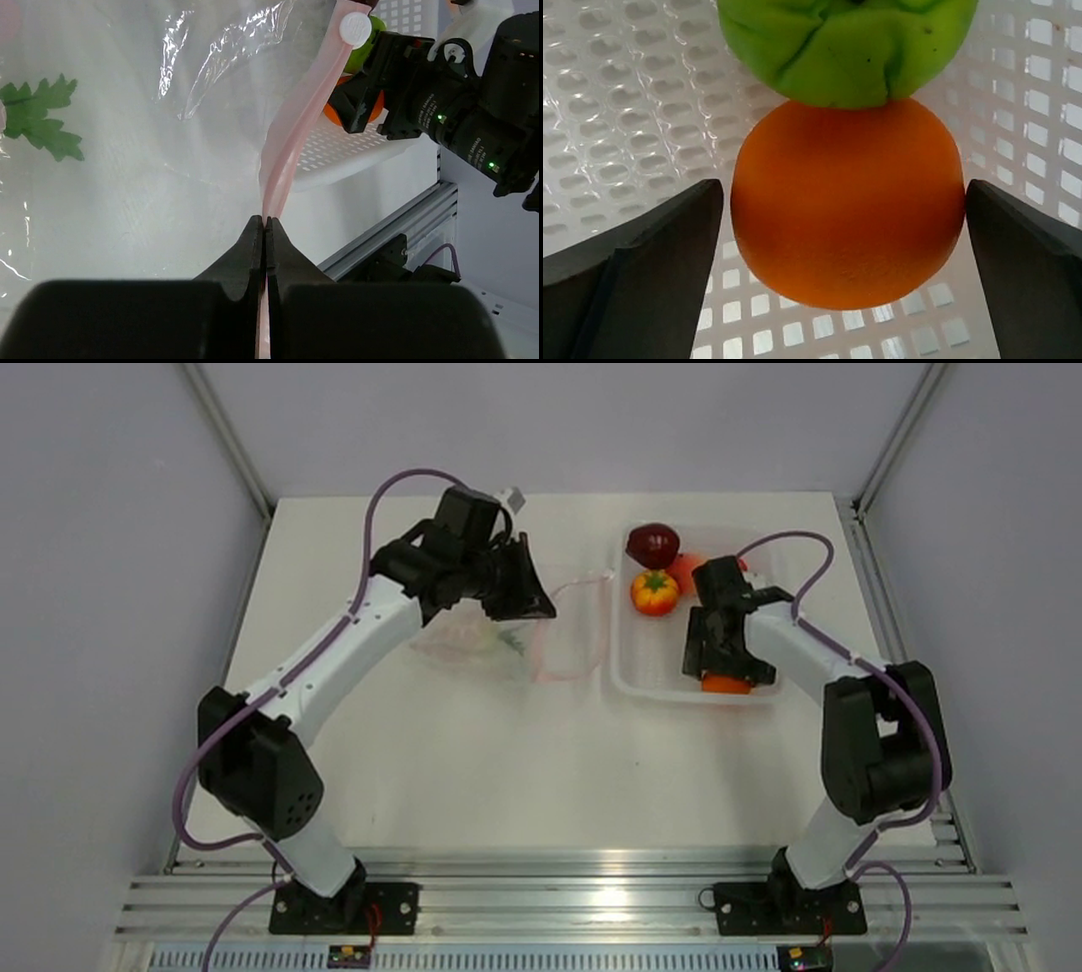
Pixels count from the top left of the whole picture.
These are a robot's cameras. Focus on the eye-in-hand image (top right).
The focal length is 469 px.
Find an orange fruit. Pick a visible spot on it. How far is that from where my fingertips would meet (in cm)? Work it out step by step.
Where the fingertips would meet: pixel (841, 192), depth ≈ 14.9 cm
Orange fruit: pixel (842, 199), depth ≈ 12.0 cm
Ahead = object depth - fingertip depth = 12.0 - 14.9 = -2.9 cm
Right of the fingertips ≈ 0.1 cm
Down from the fingertips ≈ -0.2 cm
Total distance = sqrt(ahead^2 + right^2 + down^2) = sqrt((-2.9)^2 + 0.1^2 + (-0.2)^2) = 2.9 cm
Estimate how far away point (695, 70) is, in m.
0.17
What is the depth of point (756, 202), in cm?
12.6
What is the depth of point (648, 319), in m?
0.10
